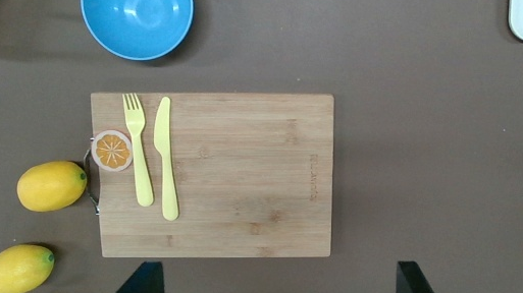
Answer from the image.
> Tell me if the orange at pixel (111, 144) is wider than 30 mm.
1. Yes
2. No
1
